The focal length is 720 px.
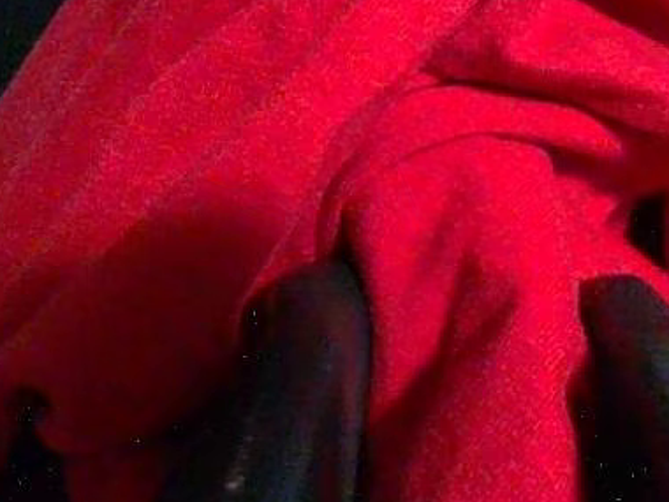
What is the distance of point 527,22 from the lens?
3.65 inches

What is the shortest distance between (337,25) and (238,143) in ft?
0.06

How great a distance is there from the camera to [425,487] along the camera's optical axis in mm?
67

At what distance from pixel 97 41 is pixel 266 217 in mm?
50

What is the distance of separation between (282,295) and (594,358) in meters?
0.04

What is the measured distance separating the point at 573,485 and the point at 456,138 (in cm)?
4.7

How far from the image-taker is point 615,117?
96 mm

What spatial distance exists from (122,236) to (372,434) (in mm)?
35

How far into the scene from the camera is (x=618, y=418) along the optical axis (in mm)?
68

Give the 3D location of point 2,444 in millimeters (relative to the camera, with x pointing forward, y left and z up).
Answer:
(87, 38, -22)

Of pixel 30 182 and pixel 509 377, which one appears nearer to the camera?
pixel 509 377

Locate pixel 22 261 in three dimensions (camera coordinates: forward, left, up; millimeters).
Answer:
(94, 39, -1)

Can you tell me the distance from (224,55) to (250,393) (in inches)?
1.60

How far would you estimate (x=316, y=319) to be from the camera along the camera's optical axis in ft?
0.26

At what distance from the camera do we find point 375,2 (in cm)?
8.5

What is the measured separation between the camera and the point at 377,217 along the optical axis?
0.293 feet

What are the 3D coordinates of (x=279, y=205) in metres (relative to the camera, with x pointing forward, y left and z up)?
(0.082, 0.006, 0.005)

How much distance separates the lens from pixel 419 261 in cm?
8.6

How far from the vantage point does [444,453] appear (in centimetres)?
6.8
